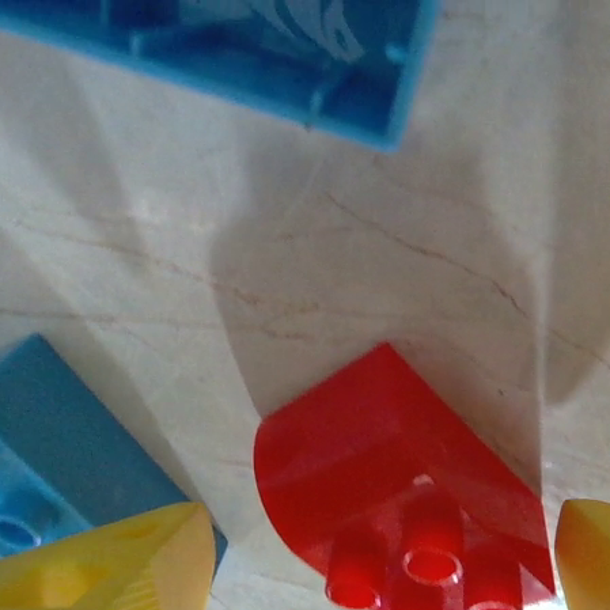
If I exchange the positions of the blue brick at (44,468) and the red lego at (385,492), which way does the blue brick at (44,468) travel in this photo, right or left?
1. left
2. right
2
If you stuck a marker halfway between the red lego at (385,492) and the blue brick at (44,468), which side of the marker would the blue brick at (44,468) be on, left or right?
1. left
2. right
1
